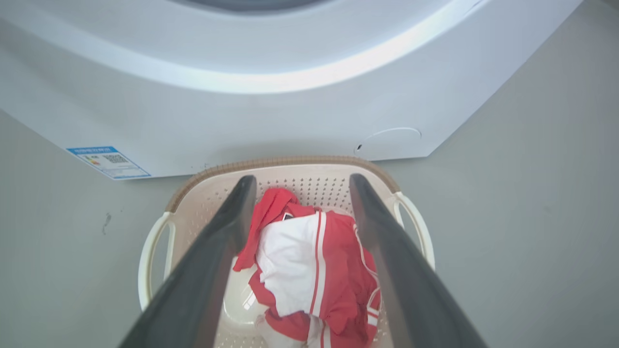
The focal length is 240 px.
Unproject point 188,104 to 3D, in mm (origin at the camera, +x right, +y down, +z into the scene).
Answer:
(-140, -74, 280)

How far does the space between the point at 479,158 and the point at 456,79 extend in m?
0.322

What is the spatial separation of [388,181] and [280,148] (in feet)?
0.570

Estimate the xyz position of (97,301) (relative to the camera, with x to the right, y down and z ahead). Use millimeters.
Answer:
(-348, 223, 380)

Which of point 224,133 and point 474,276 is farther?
point 474,276

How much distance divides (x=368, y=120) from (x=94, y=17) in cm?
31.8

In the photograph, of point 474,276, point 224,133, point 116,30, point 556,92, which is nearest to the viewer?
point 116,30

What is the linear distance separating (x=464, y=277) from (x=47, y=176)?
800 millimetres

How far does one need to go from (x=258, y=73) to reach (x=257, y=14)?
65 millimetres

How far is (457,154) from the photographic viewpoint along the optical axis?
0.526 m

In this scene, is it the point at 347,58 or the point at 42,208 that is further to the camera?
the point at 42,208

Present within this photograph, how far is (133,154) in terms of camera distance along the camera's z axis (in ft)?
1.188

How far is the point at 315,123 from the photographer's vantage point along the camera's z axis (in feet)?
1.105

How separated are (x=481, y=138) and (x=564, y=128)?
0.803 feet

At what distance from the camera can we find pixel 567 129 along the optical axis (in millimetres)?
570

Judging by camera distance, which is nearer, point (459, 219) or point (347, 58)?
point (347, 58)

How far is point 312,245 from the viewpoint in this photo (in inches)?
14.60

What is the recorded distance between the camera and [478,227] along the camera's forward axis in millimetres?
452

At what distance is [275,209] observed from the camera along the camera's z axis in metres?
0.376

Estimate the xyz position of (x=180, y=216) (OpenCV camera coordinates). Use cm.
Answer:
(-16.3, 6.4, 30.6)

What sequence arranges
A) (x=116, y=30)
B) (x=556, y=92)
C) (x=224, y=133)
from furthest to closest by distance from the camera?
(x=556, y=92) > (x=224, y=133) > (x=116, y=30)

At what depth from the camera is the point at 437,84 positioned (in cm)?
29.2

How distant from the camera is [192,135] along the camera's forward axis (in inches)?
13.15
